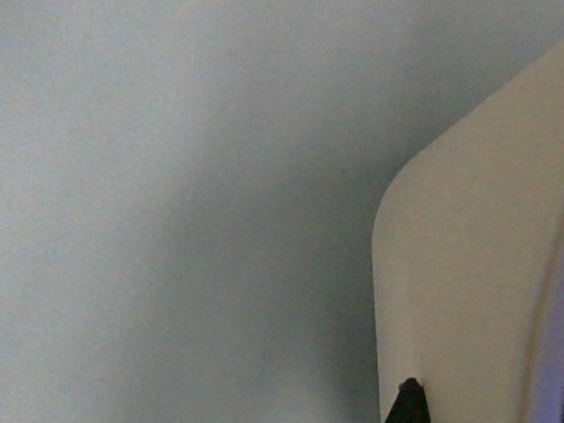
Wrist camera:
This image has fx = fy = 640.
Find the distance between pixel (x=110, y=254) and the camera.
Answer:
35.2 centimetres
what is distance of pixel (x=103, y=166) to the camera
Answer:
35.7 centimetres
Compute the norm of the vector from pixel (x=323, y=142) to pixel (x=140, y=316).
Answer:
13.4 centimetres
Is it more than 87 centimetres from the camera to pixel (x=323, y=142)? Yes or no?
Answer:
no
